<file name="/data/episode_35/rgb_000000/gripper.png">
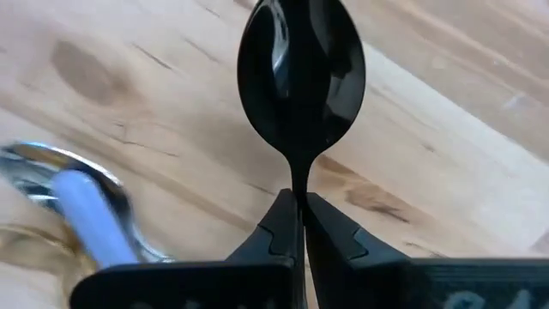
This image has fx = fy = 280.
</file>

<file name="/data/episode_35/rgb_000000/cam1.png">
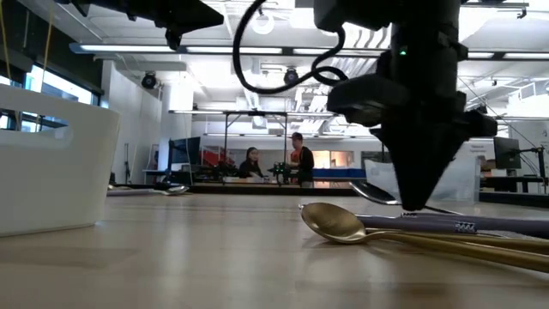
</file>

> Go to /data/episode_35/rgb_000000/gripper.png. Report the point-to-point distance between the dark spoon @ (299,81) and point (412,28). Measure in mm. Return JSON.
{"result_mm": 51}
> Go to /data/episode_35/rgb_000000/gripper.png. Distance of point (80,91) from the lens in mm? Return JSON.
{"result_mm": 115}
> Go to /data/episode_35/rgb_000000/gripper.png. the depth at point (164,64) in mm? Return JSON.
{"result_mm": 111}
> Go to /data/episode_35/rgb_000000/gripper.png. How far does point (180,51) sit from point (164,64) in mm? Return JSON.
{"result_mm": 9}
